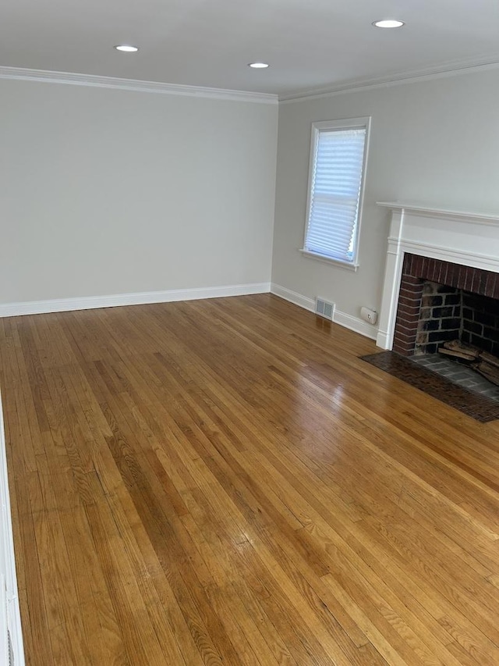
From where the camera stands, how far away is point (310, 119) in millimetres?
5535

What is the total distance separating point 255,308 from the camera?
595 centimetres

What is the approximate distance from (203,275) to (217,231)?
0.54 meters

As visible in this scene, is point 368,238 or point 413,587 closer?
point 413,587

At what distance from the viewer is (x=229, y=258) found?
6.33 metres

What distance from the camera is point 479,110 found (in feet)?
12.1

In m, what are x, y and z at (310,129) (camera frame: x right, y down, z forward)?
(0.65, -2.18, 5.55)

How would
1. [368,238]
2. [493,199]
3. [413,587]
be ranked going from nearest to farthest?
[413,587] < [493,199] < [368,238]

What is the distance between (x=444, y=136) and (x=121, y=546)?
3634 millimetres

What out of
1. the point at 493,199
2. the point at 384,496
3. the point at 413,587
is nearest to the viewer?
the point at 413,587

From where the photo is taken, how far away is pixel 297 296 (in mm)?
6137

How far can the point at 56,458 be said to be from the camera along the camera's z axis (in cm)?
285

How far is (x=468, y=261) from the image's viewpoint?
149 inches

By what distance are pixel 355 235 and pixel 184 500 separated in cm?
338

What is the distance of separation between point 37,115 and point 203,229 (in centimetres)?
205

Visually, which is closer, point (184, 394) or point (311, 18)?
point (311, 18)

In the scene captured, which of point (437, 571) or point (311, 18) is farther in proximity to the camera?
point (311, 18)

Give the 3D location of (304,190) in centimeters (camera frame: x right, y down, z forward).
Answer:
(62, -160, 581)

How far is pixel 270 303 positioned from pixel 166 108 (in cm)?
242

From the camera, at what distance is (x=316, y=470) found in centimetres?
283

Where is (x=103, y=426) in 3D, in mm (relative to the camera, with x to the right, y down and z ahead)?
(-903, 578, 3205)

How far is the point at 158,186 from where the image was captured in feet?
18.7

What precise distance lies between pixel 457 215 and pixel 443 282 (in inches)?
21.0
